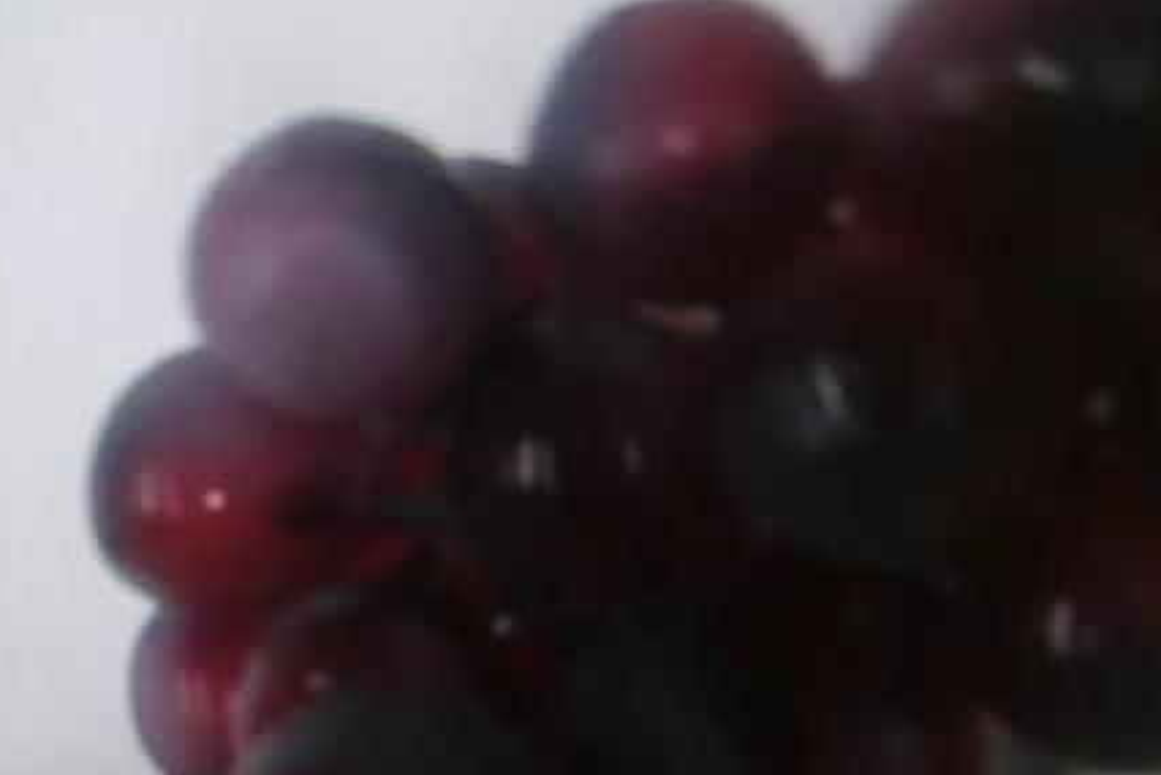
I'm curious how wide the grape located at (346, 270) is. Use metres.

0.020 metres, roughly.

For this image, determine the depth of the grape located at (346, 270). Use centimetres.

It's 8.2 centimetres away.

